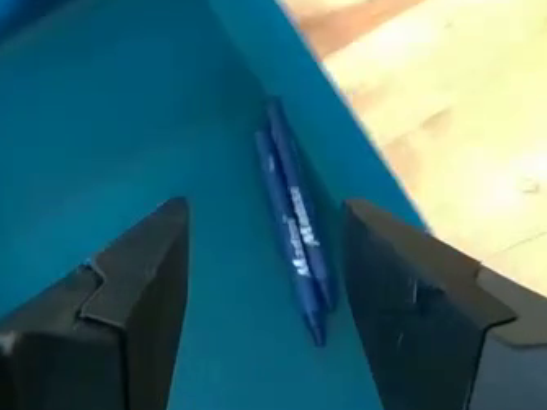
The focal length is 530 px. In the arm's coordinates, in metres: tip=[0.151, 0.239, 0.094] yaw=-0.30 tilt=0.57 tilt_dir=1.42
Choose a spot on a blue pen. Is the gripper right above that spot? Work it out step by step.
Blue pen: at (284, 224)
Where the gripper would land: (278, 234)
Gap right in the picture ≈ 0.002 m
Gap up in the picture ≈ 0.004 m
Picture right, in the arm's axes = (cos(yaw), sin(yaw)) = (cos(-0.30), sin(-0.30)) = (0.955, -0.296)
Picture up, in the arm's axes = (-sin(yaw), cos(yaw)) = (0.296, 0.955)
Move = gap right × picture right + gap up × picture up = 0.002 × (0.955, -0.296) + 0.004 × (0.296, 0.955) = (0.003, 0.003) m
Target = tip + move = (0.151, 0.239) + (0.003, 0.003) = (0.154, 0.242) m
Length of the move = √(0.003² + 0.003²) = 0.004 m
Lined up (within 0.02 m)? 0.004 < 0.02, so yes
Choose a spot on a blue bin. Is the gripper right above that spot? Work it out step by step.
Blue bin: at (20, 93)
Where the gripper would land: (278, 234)
Gap right in the picture ≈ -0.112 m
Gap up in the picture ≈ 0.062 m
Picture right, in the arm's axes = (cos(yaw), sin(yaw)) = (cos(-0.30), sin(-0.30)) = (0.955, -0.296)
Picture up, in the arm's axes = (-sin(yaw), cos(yaw)) = (0.296, 0.955)
Move = gap right × picture right + gap up × picture up = -0.112 × (0.955, -0.296) + 0.062 × (0.296, 0.955) = (-0.089, 0.092) m
Target = tip + move = (0.151, 0.239) + (-0.089, 0.092) = (0.062, 0.331) m
Length of the move = √((-0.089)² + 0.092²) = 0.128 m
Lined up (within 0.02 m)? 0.128 ≥ 0.02, so no
